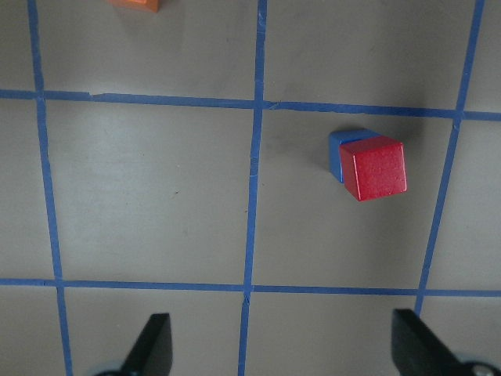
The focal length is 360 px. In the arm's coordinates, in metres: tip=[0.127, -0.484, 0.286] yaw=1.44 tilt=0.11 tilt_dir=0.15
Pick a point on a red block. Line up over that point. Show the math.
Red block: pixel (373, 162)
Spot straight below the gripper: (254, 183)
Gap right in the picture ≈ 0.110 m
Gap up in the picture ≈ 0.038 m
Picture right, in the arm's axes = (cos(yaw), sin(yaw)) = (cos(1.44), sin(1.44)) = (0.130, 0.991)
Picture up, in the arm's axes = (-sin(yaw), cos(yaw)) = (-0.991, 0.130)
Move = gap right × picture right + gap up × picture up = 0.110 × (0.130, 0.991) + 0.038 × (-0.991, 0.130) = (-0.023, 0.114) m
New position = tip + move = (0.127, -0.484) + (-0.023, 0.114) = (0.104, -0.370) m
Length of the move = √((-0.023)² + 0.114²) = 0.116 m
Lined up to begin with (within 0.02 m)? 0.116 ≥ 0.02, so no
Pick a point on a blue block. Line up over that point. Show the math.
Blue block: pixel (338, 139)
Spot straight below the gripper: (254, 183)
Gap right in the picture ≈ 0.092 m
Gap up in the picture ≈ 0.055 m
Picture right, in the arm's axes = (cos(yaw), sin(yaw)) = (cos(1.44), sin(1.44)) = (0.130, 0.991)
Picture up, in the arm's axes = (-sin(yaw), cos(yaw)) = (-0.991, 0.130)
Move = gap right × picture right + gap up × picture up = 0.092 × (0.130, 0.991) + 0.055 × (-0.991, 0.130) = (-0.043, 0.098) m
New position = tip + move = (0.127, -0.484) + (-0.043, 0.098) = (0.084, -0.386) m
Length of the move = √((-0.043)² + 0.098²) = 0.107 m
Lined up to begin with (within 0.02 m)? 0.107 ≥ 0.02, so no
